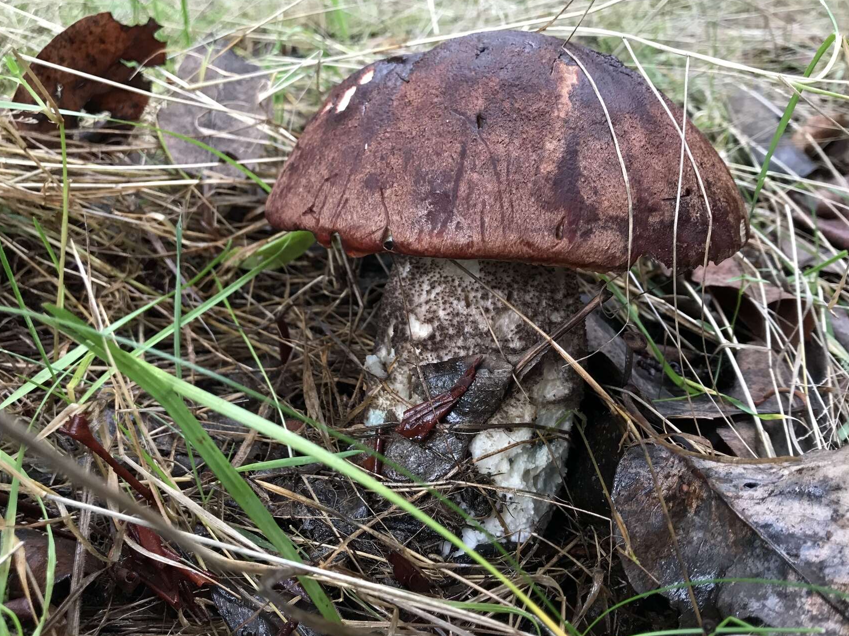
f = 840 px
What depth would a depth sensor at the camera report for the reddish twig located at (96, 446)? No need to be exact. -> About 18 cm.
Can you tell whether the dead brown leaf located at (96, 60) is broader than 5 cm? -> No.
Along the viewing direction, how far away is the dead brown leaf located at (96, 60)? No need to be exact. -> About 26 cm.
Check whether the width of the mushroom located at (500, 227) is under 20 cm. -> Yes.
